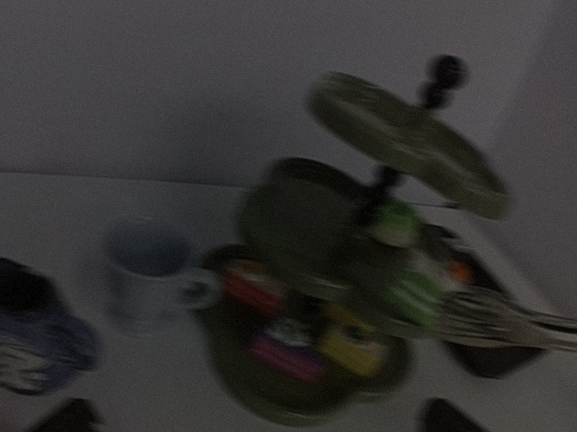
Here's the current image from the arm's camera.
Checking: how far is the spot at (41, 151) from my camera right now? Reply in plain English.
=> Its depth is about 48.7 cm.
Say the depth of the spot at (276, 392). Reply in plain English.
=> Close to 33.8 cm.
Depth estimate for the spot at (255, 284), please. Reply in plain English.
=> I'd say 41.2 cm.
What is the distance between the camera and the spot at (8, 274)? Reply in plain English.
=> Somewhere near 24.6 cm.
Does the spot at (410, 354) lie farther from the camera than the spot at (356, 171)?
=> No
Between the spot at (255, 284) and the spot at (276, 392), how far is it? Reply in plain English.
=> Approximately 12.1 cm.
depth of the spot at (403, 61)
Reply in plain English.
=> Somewhere near 65.0 cm.
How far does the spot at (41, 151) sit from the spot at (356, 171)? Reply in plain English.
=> About 57.4 cm, straight-line.
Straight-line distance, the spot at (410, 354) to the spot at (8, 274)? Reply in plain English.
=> About 43.3 cm, straight-line.
